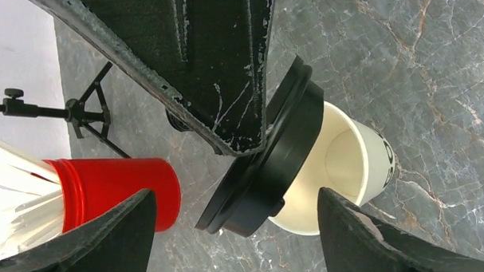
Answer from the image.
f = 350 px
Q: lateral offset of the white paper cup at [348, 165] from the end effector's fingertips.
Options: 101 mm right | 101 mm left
101 mm right
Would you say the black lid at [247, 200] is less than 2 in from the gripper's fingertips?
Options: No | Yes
Yes
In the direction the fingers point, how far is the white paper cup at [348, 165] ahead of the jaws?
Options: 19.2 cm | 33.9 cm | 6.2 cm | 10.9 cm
10.9 cm
